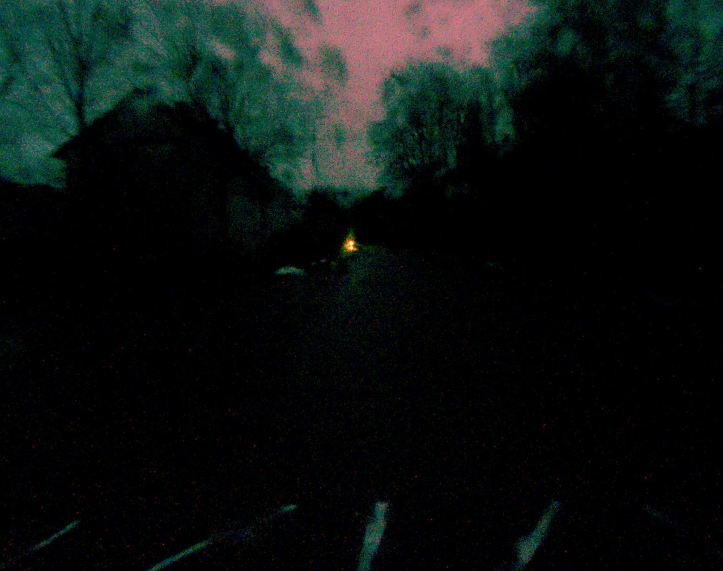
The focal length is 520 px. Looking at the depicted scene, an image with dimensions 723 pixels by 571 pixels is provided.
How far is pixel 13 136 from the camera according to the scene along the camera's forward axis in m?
23.5

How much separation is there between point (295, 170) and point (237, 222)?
26.1ft

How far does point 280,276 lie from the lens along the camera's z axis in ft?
73.3

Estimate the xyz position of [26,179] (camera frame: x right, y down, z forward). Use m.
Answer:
(-13.78, -4.35, 20.99)

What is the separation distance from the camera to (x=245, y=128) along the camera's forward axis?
72.0 feet

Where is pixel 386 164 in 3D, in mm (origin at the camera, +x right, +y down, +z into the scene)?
(2093, -13469, 56181)

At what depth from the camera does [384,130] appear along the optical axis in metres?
66.0

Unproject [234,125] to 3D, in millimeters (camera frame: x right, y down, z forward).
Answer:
(-4906, -5937, 18784)

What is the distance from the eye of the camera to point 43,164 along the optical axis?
24.6 meters

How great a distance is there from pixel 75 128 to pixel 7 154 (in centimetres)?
332

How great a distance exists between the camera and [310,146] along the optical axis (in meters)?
21.3

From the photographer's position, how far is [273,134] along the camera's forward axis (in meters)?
20.0

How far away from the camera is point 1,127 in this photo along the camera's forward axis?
2190cm

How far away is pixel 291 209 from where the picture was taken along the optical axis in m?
42.3
